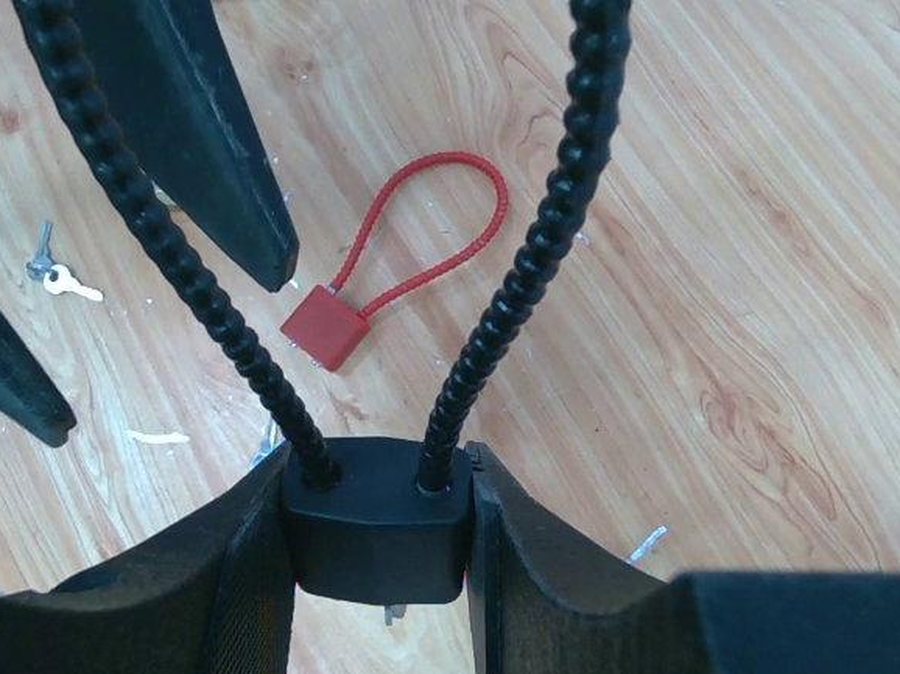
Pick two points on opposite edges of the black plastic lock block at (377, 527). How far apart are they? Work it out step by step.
Actual size ≈ 3.2 cm
Edges: (377, 438), (377, 604)
Size in the image = 604 - 438 = 166 px
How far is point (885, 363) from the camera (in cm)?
32.3
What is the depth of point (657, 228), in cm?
34.3
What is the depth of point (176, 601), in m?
0.065
